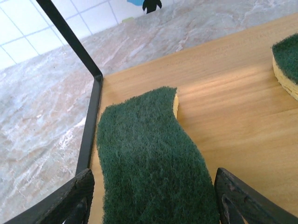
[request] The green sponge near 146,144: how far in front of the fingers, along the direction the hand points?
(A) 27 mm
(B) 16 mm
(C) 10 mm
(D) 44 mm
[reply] (A)
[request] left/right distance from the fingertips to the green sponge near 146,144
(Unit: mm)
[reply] Left 5 mm
